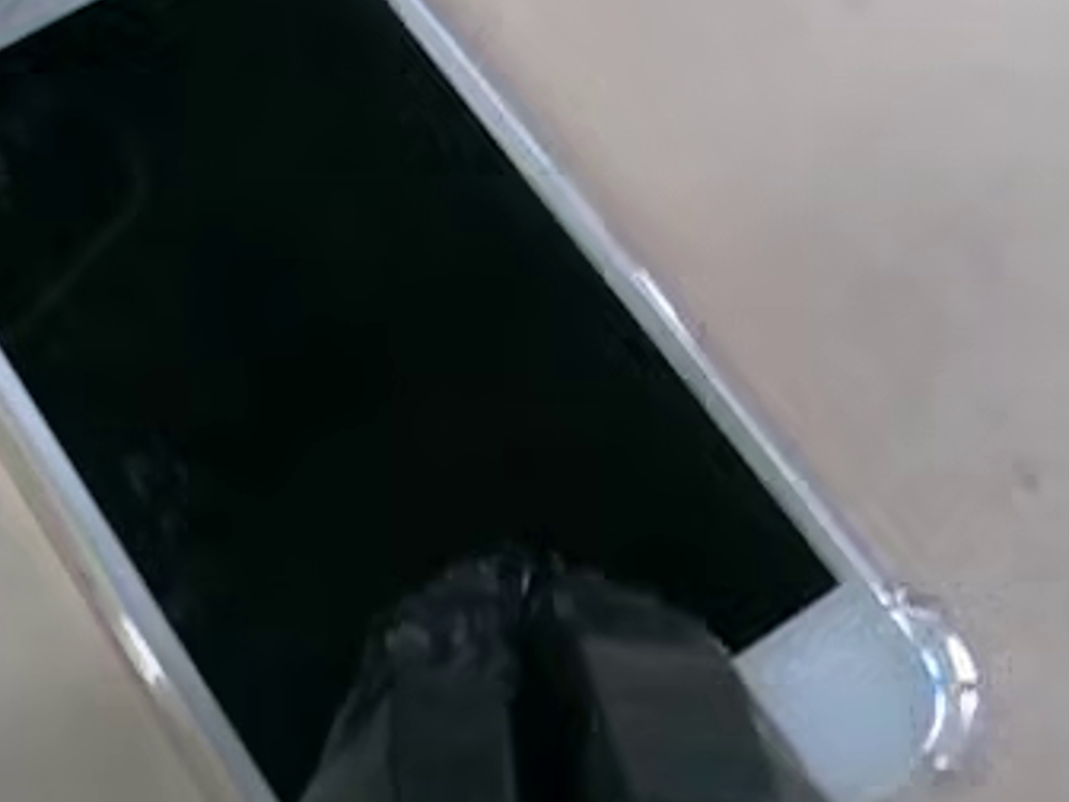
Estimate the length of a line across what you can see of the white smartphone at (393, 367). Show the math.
Actual size ≈ 5.8 cm
Endpoints: (100, 606), (589, 209)
Apparent size = √((589 − 100)² + (606 − 209)²) = 630 px
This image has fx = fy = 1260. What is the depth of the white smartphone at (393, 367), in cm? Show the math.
Depth = focal length × actual size / apparent size = 1260 × 5.8 / 630 = 11.6 cm
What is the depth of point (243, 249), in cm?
11.8
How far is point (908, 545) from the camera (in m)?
0.111
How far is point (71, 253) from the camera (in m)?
0.118
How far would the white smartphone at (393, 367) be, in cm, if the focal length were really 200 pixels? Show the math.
Depth = focal length × actual size / apparent size = 200 × 5.8 / 630 = 1.8 cm
